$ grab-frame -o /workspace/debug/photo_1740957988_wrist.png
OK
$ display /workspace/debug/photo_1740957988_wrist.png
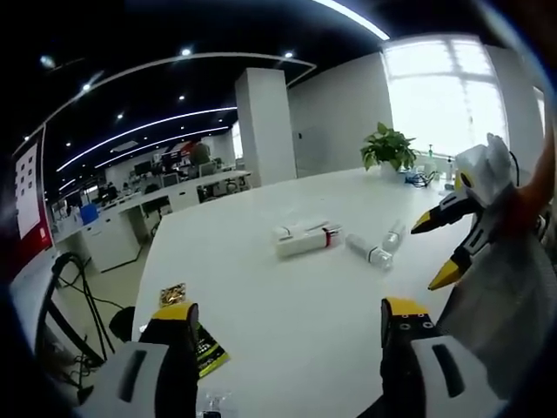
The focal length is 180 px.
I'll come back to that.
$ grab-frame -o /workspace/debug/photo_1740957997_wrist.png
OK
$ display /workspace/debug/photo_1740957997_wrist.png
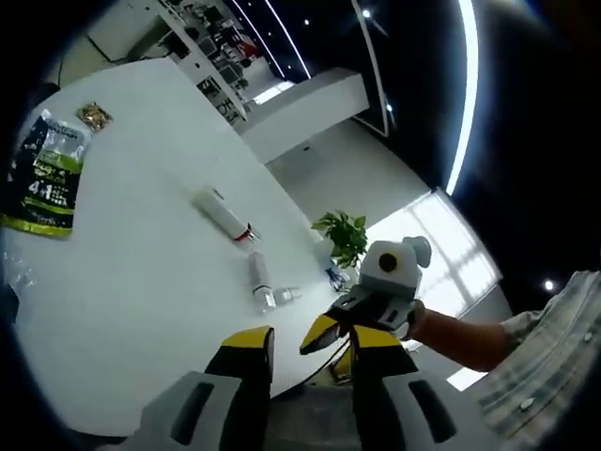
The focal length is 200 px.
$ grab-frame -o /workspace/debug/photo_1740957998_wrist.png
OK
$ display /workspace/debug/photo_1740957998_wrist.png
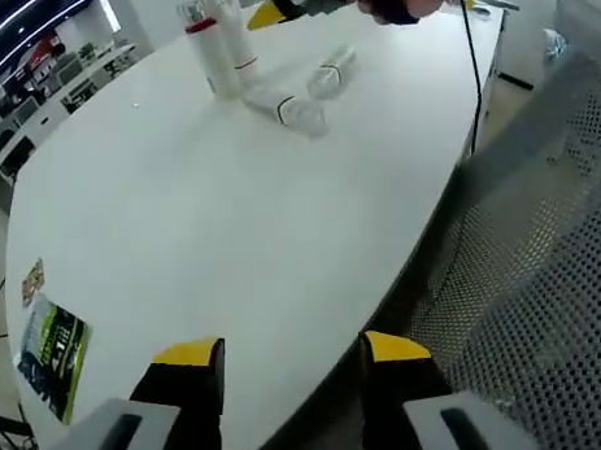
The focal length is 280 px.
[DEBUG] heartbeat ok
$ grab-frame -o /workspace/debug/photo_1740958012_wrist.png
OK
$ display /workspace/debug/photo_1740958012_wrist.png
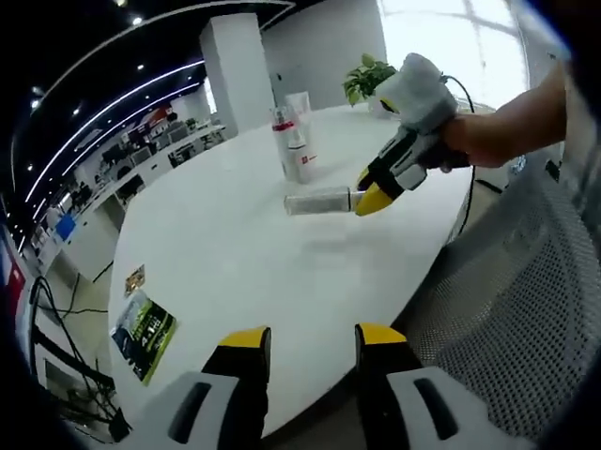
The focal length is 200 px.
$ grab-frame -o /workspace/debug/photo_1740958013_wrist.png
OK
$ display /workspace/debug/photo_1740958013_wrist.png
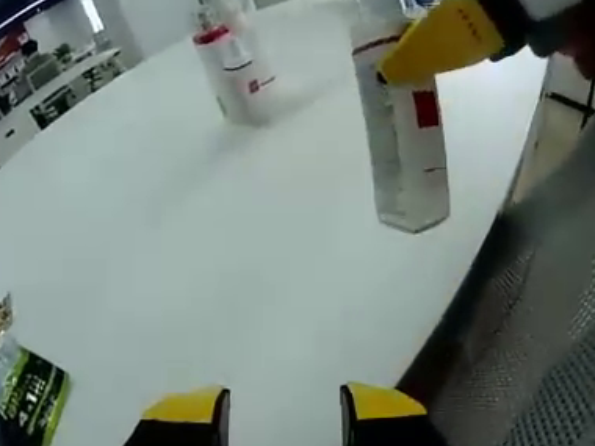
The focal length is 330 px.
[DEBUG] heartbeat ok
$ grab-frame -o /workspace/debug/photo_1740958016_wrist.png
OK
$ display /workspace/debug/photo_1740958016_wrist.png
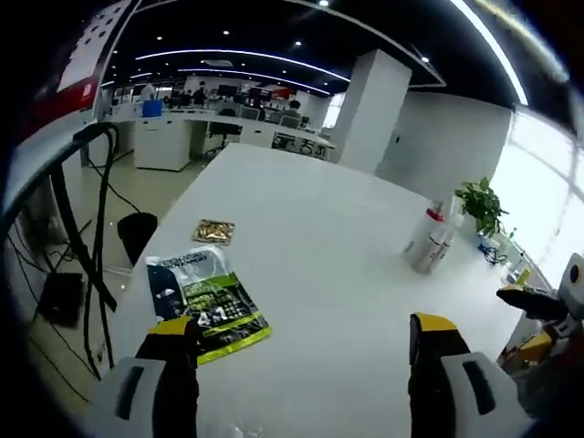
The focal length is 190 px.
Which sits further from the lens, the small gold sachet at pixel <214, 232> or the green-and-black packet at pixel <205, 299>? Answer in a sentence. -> The small gold sachet is more distant.
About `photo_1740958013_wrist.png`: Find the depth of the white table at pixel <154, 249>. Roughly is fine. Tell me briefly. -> Looks like 0.3 m.
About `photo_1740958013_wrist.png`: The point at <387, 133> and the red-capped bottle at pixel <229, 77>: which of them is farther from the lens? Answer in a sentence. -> The red-capped bottle at pixel <229, 77> lies farther out.
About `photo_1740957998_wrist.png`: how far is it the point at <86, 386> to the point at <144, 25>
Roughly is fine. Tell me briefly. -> Somewhere around 2.9 m.
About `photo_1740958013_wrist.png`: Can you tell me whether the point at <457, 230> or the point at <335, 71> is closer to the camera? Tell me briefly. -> Going with the point at <457, 230>.
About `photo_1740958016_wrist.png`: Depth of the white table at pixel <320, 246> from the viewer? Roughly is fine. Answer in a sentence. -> It's roughly 0.3 m from the lens.
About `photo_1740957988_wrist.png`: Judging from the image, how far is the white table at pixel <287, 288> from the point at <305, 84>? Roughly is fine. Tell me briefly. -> Approximately 3.9 m.
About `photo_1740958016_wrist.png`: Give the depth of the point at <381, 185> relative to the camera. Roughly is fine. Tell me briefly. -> 1.0 m, roughly.
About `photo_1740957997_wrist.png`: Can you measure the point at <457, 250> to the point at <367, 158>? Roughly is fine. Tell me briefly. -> approx 2.0 m
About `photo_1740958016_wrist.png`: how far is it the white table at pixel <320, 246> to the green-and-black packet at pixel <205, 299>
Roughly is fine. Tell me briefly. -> Around 0.2 m, point to point.
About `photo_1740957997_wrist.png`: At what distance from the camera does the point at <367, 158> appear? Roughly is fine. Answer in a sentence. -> The depth is 3.1 m.
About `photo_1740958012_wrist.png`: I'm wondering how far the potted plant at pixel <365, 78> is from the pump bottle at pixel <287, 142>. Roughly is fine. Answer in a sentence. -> That's roughly 0.8 m.
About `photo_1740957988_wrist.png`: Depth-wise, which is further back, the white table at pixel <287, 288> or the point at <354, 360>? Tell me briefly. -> Looks like the white table at pixel <287, 288>.
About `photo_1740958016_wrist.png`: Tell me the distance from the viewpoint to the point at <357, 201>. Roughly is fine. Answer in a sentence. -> It's 0.6 m away.
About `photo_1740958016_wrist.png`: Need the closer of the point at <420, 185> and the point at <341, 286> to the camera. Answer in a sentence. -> The nearer one is the point at <341, 286>.
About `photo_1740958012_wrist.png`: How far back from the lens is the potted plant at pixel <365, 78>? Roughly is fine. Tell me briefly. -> 0.8 m, roughly.
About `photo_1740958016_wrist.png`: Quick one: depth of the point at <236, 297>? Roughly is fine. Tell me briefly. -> Roughly 0.2 m.
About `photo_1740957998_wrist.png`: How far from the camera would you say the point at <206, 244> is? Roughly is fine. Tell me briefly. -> 0.2 m.
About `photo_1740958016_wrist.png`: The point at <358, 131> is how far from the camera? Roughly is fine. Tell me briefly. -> Close to 2.4 m.
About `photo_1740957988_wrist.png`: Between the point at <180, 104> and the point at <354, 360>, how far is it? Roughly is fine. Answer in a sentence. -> I'd say 5.1 m.
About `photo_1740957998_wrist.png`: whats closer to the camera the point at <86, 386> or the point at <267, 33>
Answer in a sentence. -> The point at <86, 386> is closer.
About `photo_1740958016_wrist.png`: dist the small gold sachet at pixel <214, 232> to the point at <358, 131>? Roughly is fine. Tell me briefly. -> Looks like 2.7 m.
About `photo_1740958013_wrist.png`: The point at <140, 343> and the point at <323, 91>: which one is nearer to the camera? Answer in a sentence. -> The point at <140, 343> is closer to the camera.
